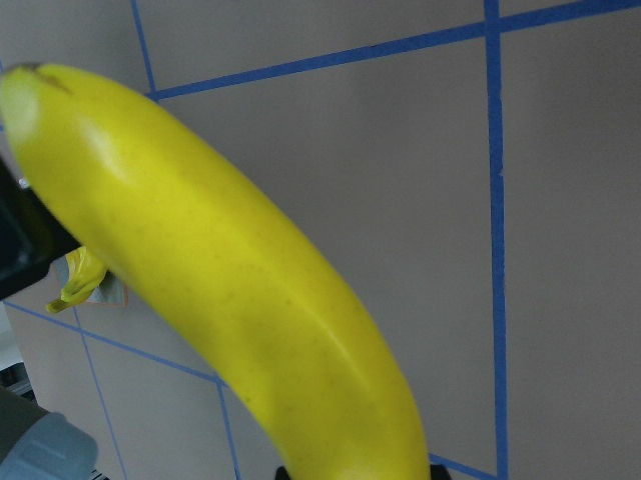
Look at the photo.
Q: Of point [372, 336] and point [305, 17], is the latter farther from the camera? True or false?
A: True.
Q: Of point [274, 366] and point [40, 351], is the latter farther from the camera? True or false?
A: True.
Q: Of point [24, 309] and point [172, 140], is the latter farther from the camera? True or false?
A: False.
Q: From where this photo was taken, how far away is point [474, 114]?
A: About 34.8 cm.
